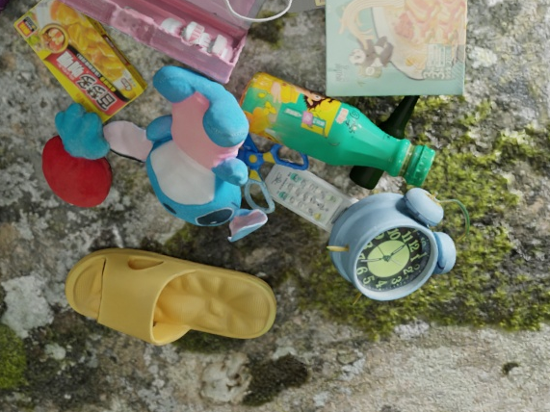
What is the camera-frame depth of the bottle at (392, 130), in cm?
97.9
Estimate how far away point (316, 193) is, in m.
1.01
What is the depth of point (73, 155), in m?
0.99
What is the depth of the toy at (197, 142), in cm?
96.6
